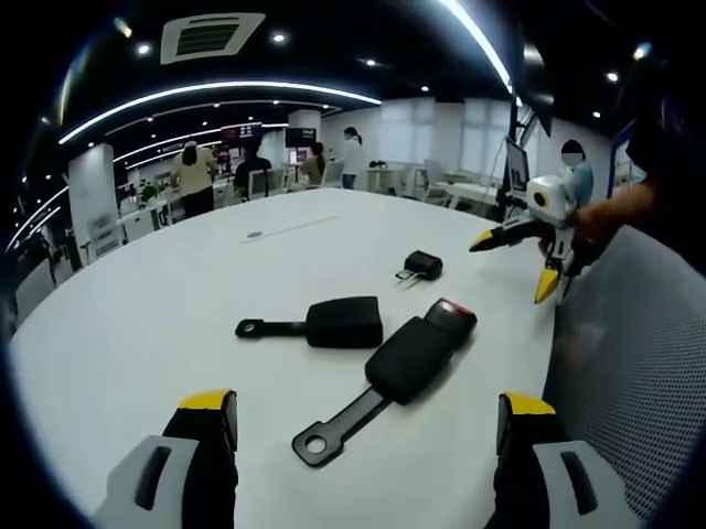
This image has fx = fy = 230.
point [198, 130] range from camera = 157.8 inches
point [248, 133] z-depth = 174.3 inches
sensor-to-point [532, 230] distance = 11.1 inches
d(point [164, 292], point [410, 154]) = 217.3 inches
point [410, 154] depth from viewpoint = 186.2 inches
